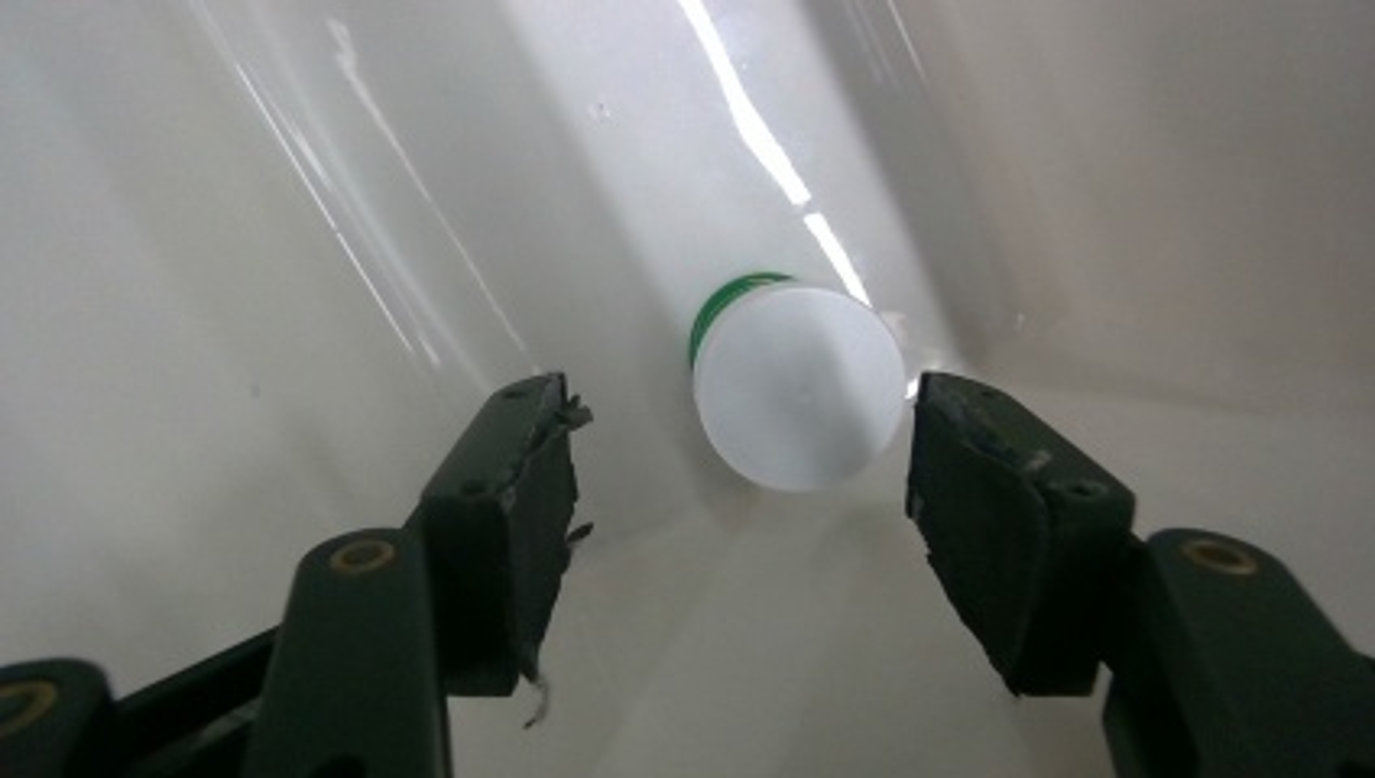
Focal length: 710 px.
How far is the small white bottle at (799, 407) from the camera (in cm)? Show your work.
True size ≈ 4.1 cm
Endpoints: (799, 283), (799, 491)
Size in the image = 491 - 283 = 208 px
Depth = focal length × true size / size in the image = 710 × 4.1 / 208 = 14.0 cm
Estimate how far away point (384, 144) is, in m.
0.176
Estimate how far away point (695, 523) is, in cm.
19.7
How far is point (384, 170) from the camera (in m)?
0.177
